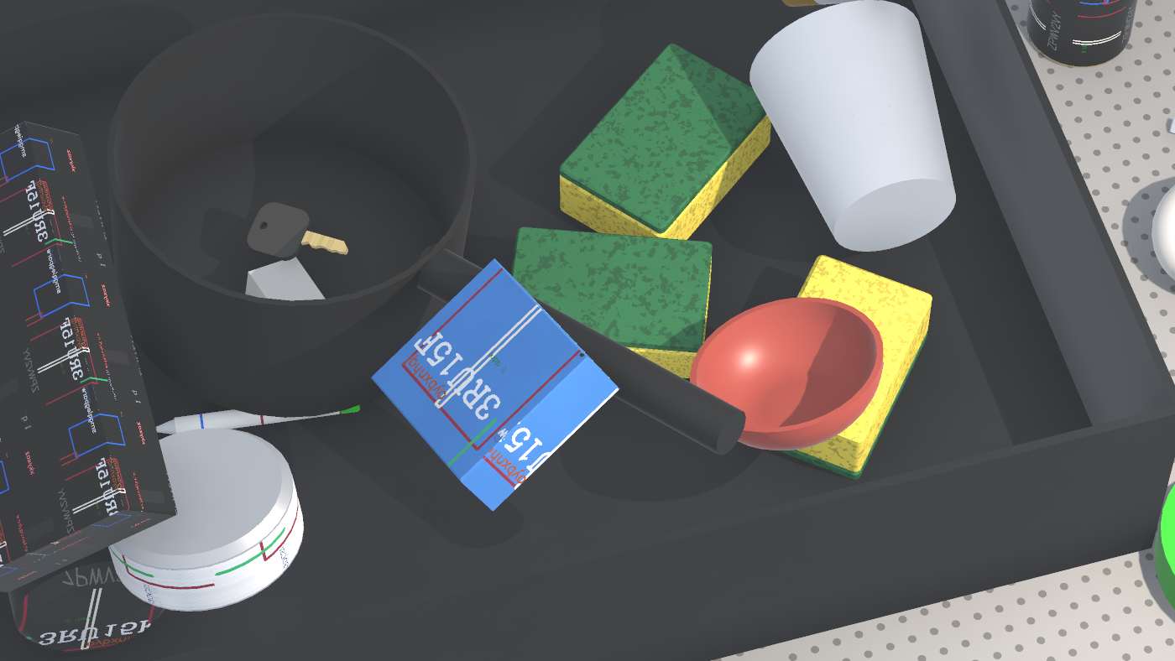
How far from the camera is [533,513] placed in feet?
5.54

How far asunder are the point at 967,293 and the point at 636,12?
23.4cm

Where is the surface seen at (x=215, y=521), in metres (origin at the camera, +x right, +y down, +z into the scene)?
(-0.160, 0.082, 1.557)

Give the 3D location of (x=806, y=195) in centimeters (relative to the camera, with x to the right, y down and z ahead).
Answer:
(10.8, -6.6, 178.6)

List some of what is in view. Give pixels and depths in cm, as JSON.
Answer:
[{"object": "key", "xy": [287, 233], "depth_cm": 172.7}, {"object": "sponge", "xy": [665, 150], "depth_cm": 175.6}]

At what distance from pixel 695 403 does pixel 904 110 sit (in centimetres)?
20.4

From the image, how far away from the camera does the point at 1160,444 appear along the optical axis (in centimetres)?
159.7

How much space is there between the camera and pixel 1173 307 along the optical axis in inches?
69.00

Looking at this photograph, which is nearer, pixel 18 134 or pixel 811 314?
pixel 18 134

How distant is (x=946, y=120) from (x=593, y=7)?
0.623 ft

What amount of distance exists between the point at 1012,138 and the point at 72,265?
1.523 feet

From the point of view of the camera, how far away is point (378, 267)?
5.746 ft

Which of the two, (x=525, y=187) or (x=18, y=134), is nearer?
(x=18, y=134)

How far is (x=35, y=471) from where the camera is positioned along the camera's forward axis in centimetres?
153.8

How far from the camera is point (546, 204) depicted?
178.4 cm

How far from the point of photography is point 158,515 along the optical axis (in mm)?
1537

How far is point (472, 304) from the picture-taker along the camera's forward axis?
5.279 ft

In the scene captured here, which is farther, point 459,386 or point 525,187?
point 525,187
